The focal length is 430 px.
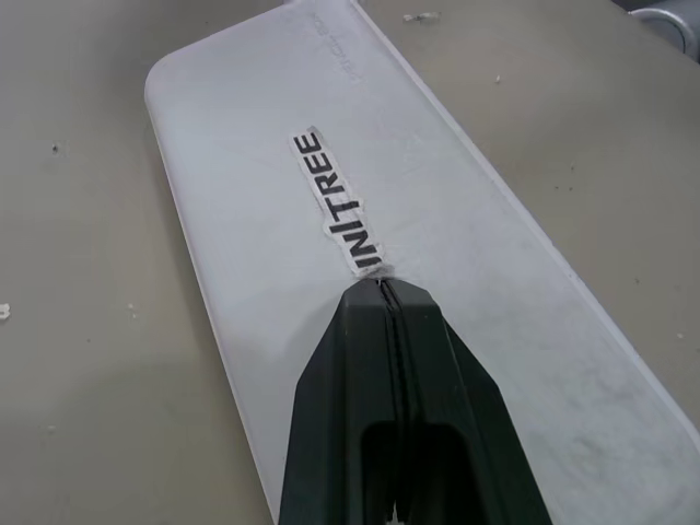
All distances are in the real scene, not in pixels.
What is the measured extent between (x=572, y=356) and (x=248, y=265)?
7.8 cm

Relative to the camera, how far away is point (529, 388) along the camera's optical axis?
90 millimetres

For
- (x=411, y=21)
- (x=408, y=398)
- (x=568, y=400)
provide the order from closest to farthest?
(x=408, y=398)
(x=568, y=400)
(x=411, y=21)

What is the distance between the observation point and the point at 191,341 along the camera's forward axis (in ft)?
0.43

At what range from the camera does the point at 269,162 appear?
125 millimetres

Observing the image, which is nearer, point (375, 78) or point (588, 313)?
point (588, 313)

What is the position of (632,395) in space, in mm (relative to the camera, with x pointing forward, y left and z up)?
(86, -56, -26)

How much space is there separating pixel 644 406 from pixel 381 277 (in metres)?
0.06

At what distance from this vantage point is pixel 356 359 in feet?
0.21

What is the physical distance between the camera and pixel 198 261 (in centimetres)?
11.7

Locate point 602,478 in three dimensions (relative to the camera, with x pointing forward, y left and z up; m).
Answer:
(0.081, -0.047, -0.041)

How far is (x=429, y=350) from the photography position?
6.7cm

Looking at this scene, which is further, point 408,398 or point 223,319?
point 223,319

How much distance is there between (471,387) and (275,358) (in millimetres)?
52

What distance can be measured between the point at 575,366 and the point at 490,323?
0.063 ft

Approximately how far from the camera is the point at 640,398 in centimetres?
8.6

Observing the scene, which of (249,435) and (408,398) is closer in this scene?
(408,398)

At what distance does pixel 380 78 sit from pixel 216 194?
6.0 centimetres

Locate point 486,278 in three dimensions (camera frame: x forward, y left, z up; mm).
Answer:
(101, -31, -3)

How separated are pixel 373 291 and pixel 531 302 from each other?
38 mm

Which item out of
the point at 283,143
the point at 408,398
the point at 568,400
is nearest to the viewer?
the point at 408,398

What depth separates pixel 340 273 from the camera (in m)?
0.11

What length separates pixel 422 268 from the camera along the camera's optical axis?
10.4 centimetres
